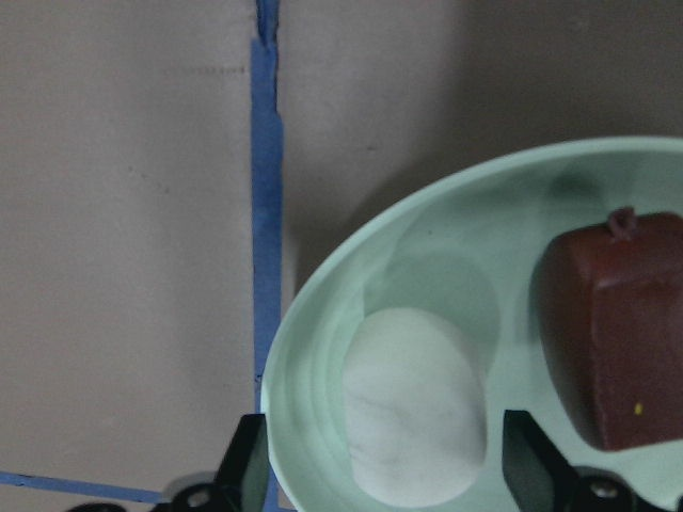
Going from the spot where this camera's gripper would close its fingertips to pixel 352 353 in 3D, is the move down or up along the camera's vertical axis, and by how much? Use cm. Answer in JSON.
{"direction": "up", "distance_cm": 2.8}

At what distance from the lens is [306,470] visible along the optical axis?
186mm

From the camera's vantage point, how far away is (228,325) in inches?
7.27

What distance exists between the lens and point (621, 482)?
109 mm

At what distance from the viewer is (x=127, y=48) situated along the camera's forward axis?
141 mm

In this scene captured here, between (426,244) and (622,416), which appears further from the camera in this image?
(426,244)

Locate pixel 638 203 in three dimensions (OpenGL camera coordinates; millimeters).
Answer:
(85, 16, -143)

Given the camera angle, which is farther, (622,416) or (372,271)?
(372,271)

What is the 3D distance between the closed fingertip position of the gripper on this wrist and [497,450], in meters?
0.064

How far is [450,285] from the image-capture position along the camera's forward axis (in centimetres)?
16.3

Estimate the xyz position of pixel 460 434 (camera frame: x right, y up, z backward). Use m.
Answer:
(0.033, -0.051, -0.142)

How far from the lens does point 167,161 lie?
0.511ft

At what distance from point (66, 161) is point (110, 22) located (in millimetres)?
47

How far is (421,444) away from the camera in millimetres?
145

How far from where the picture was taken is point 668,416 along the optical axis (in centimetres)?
12.5

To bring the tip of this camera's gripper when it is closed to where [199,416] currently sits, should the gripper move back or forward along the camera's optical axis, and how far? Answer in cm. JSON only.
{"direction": "forward", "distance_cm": 4.9}

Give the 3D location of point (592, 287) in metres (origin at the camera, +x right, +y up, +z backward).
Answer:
(0.059, -0.007, -0.118)

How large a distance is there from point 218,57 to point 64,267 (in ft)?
0.318

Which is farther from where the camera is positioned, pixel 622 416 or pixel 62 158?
pixel 62 158

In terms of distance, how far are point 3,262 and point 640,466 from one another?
256 mm

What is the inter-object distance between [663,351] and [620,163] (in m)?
0.049

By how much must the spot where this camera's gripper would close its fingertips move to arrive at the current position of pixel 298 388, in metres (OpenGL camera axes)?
(-0.029, 0.011, -0.015)

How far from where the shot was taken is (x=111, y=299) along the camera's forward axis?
0.184 m

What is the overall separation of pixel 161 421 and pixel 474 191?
6.40 inches

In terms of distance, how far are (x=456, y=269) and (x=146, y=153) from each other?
0.344ft
